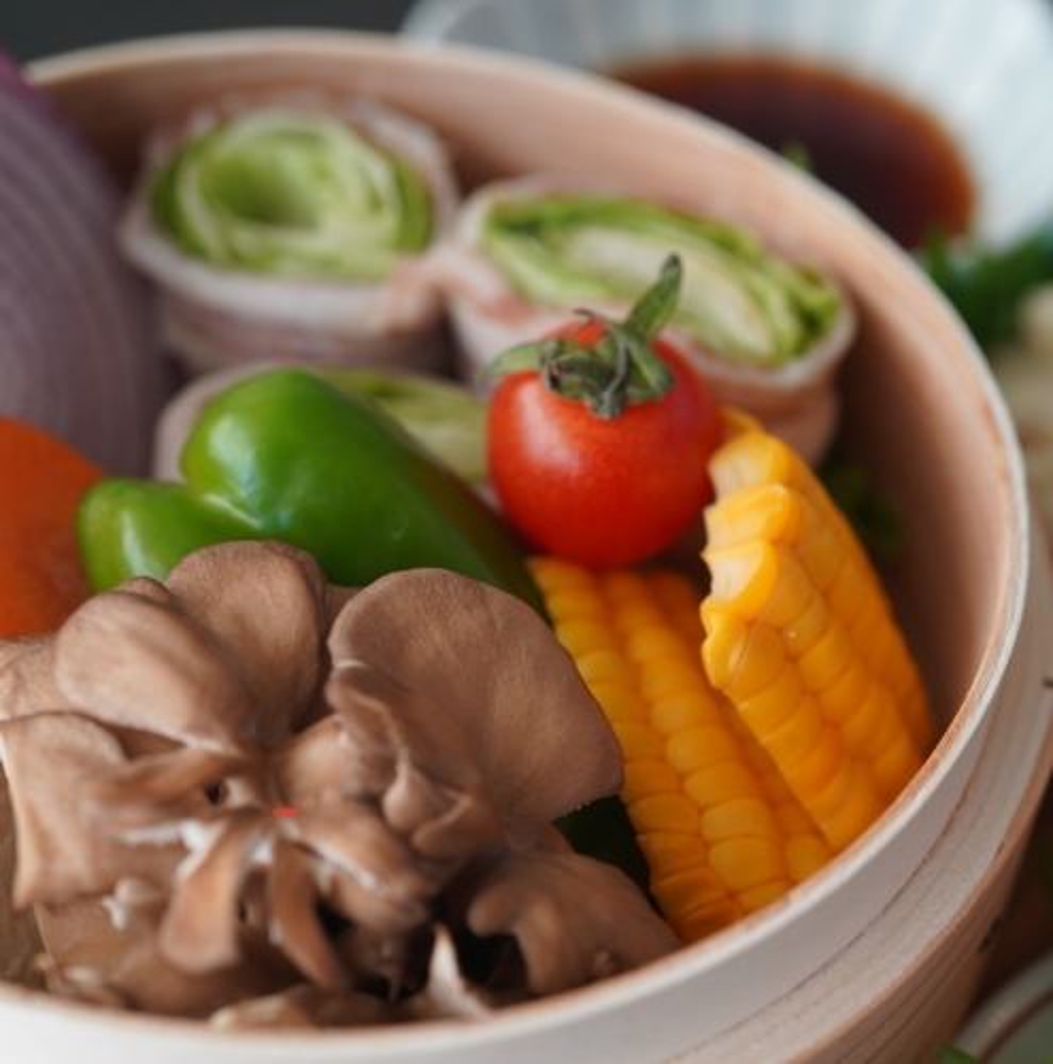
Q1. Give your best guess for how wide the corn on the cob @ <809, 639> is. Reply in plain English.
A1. Maybe 2cm.

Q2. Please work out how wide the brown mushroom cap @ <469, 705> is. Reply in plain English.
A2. Approximately 3cm.

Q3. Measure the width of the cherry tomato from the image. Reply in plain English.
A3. Just about 3cm.

